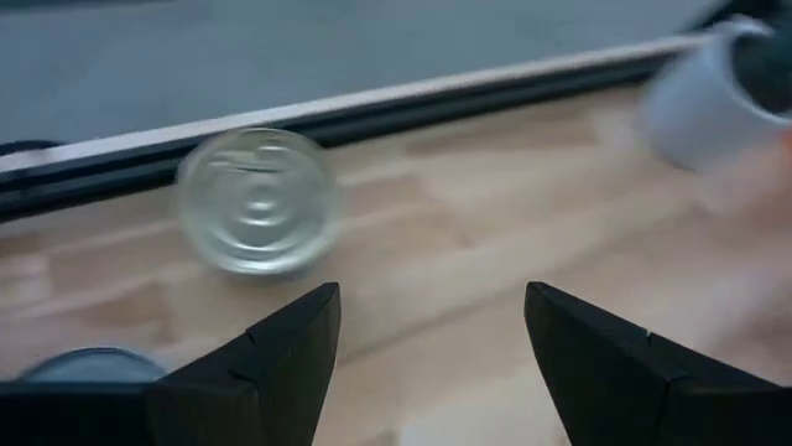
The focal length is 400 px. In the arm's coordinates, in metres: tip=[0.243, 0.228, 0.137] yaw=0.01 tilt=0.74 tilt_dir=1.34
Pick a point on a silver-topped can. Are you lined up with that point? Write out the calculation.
Silver-topped can: pixel (258, 217)
Where the gripper would land, going straight down: (365, 343)
Gap right in the image ≈ -0.065 m
Gap up in the image ≈ 0.061 m
Image right, in the arm's axes = (cos(yaw), sin(yaw)) = (cos(0.01), sin(0.01)) = (1.000, 0.010)
Image up, in the arm's axes = (-sin(yaw), cos(yaw)) = (-0.010, 1.000)
Move = gap right × image right + gap up × image up = -0.065 × (1.000, 0.010) + 0.061 × (-0.010, 1.000) = (-0.066, 0.060) m
Target = tip + move = (0.243, 0.228) + (-0.066, 0.060) = (0.177, 0.288) m
Length of the move = √((-0.066)² + 0.060²) = 0.089 m
Lined up (within 0.02 m)? 0.089 ≥ 0.02, so no
